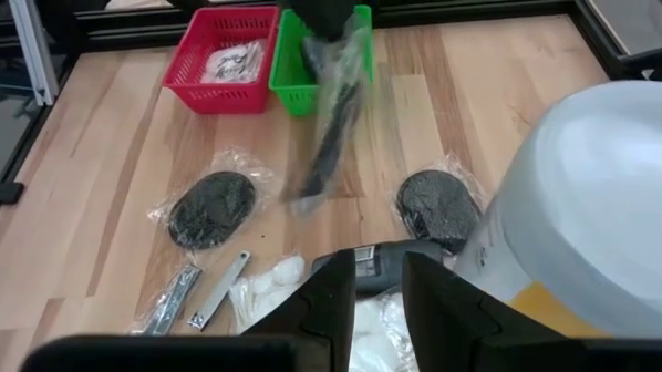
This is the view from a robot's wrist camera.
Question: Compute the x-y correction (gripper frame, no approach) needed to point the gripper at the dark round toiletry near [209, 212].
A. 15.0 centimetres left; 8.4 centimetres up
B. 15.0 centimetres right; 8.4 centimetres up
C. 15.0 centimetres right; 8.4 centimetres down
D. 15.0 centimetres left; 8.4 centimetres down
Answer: D.

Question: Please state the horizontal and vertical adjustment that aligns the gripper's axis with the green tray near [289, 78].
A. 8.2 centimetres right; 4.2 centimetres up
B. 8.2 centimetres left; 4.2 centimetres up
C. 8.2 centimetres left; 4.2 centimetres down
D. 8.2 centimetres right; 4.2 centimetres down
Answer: B.

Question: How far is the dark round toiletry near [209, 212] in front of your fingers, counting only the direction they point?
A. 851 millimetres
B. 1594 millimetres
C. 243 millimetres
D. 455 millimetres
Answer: C.

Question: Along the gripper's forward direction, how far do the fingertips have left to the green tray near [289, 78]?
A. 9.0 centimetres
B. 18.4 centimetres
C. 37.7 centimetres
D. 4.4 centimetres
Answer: C.

